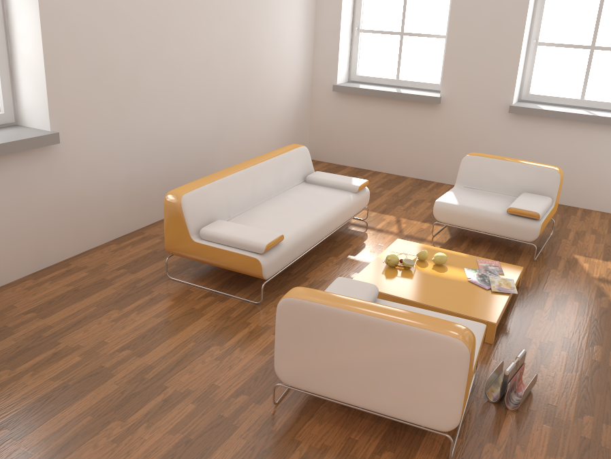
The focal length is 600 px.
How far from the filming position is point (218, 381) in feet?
10.7

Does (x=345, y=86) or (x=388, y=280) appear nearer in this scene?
(x=388, y=280)

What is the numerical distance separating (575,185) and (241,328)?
4.38 m

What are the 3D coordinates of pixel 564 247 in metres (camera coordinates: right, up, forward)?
(2.31, -0.16, 5.40)

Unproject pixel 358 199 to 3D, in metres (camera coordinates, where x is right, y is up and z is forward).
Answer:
(0.48, 0.27, 5.42)

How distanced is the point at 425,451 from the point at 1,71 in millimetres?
3668

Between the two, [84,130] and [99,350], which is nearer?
[99,350]

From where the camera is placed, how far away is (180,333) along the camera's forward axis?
3706mm

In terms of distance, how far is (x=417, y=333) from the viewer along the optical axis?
2610 millimetres

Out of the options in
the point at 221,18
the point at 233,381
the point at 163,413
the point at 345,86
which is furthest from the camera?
the point at 345,86

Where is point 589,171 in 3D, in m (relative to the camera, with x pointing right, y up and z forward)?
(2.99, 0.61, 6.36)

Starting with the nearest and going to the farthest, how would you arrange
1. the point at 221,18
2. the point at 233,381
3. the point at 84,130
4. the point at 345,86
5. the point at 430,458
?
the point at 430,458
the point at 233,381
the point at 84,130
the point at 221,18
the point at 345,86

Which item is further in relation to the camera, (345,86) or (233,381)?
(345,86)

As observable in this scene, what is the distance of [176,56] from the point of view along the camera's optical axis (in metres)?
5.25

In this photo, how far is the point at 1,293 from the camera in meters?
4.07

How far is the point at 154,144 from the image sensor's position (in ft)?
17.2

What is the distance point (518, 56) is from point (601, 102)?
102cm

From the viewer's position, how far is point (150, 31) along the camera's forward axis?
4898 millimetres

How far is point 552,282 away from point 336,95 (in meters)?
3.79

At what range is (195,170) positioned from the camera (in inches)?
230

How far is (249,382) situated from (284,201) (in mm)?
2065

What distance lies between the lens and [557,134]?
6.40 m

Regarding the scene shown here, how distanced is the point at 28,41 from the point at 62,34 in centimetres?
23
